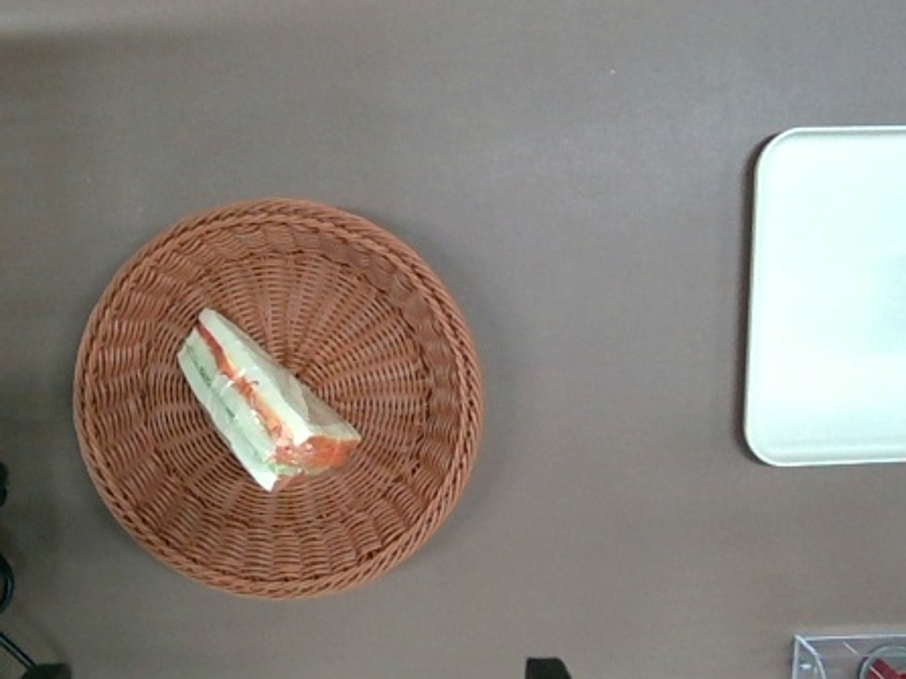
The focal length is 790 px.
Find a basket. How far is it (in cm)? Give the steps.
Location: (309, 276)
Opposite edges: (73, 398), (481, 398)
Size in the image = 481 - 73 = 408 px
True size ~ 29.1 cm
Depth = focal length * true size / size in the image = 790 * 29.1 / 408 = 56.3 cm
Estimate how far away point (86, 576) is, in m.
0.638
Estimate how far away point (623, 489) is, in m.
0.641
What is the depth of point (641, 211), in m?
0.608
